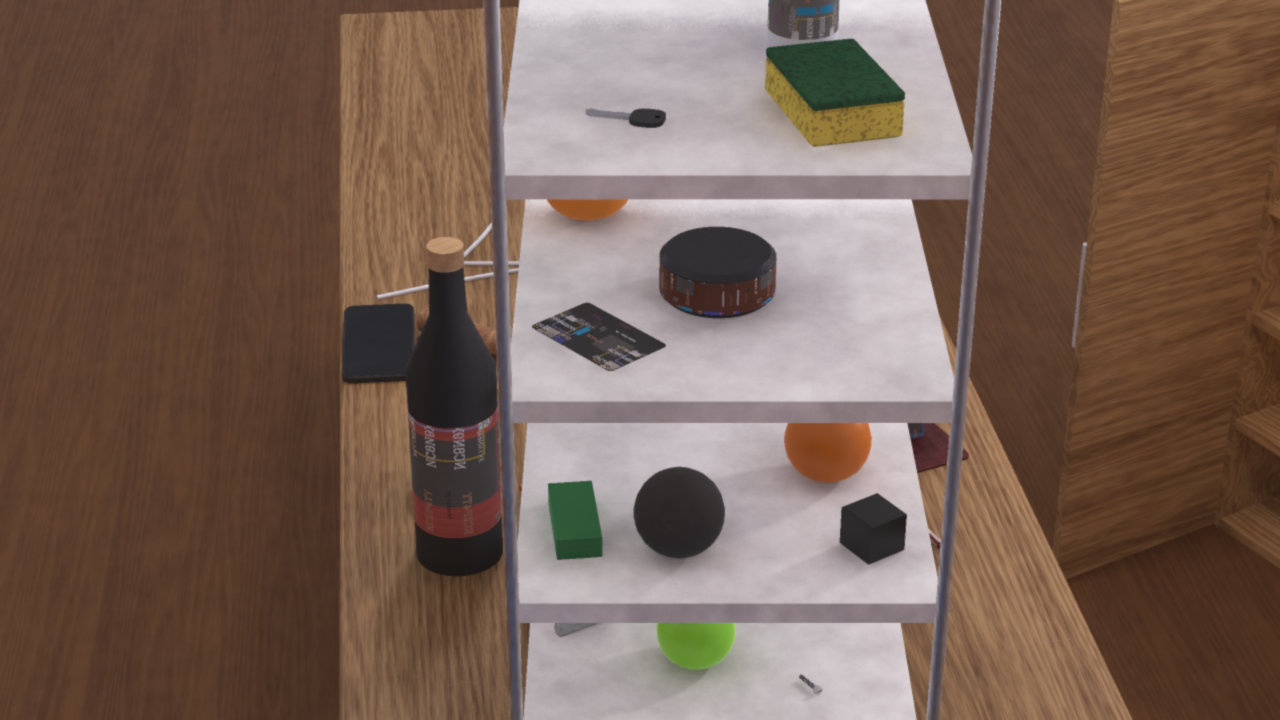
- what's the real distance the block at pixel (574,520) to pixel (375,46)
A. 2.97 m
B. 1.46 m
- B
- Looking at this photo, what's the depth of pixel (377,542)?
A. 1.98 m
B. 3.48 m
- A
- Can you tell how far pixel (466,459) is from the camera?
A. 0.88 m
B. 0.60 m
C. 1.88 m
D. 1.28 m
- C
- Depth of the block at pixel (574,520) from the viewer?
A. 1.65 m
B. 4.93 m
C. 2.86 m
D. 8.52 m
- A
